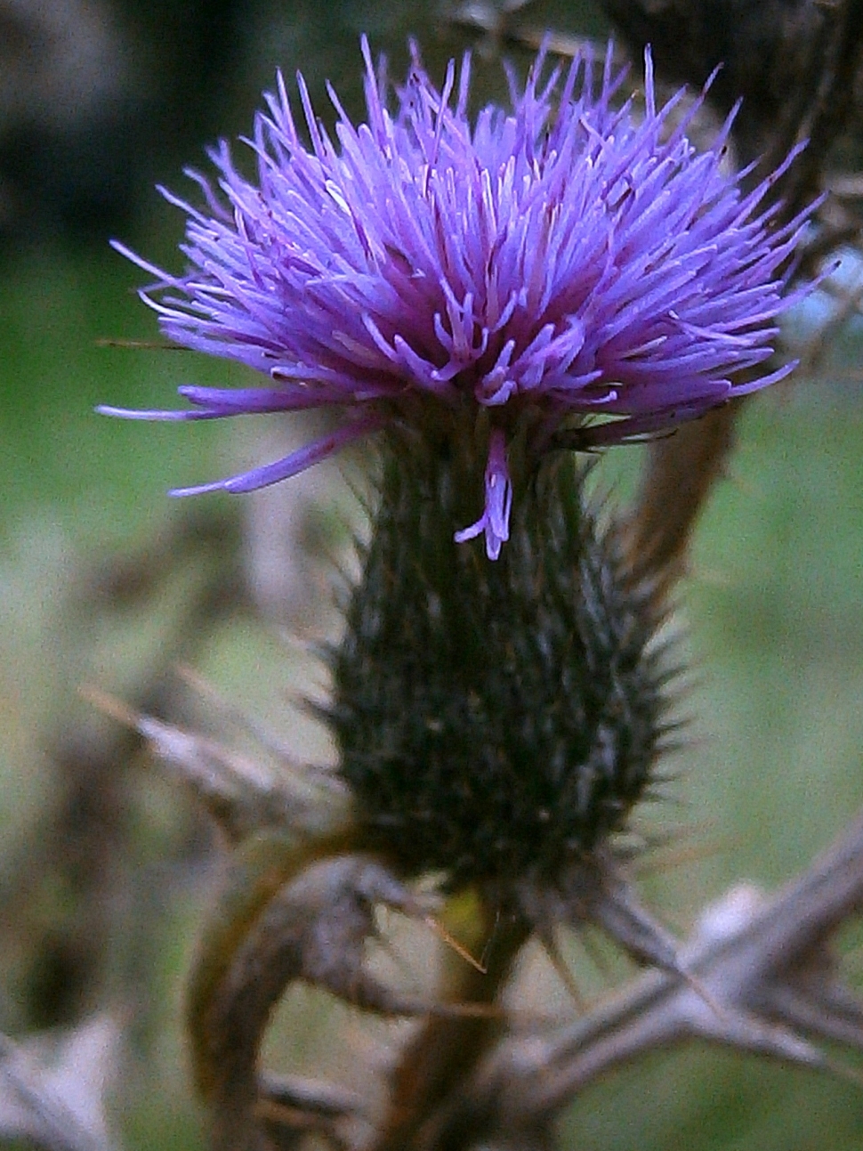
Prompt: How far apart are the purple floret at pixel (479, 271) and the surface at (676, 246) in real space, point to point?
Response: 0.4 inches

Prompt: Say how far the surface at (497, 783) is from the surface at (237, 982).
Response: 0.8 inches

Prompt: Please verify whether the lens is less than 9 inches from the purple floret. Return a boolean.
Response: True

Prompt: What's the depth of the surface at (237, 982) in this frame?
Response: 4.8 inches

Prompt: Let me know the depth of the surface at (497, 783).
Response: 4.7 inches

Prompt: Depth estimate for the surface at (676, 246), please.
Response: 4.4 inches

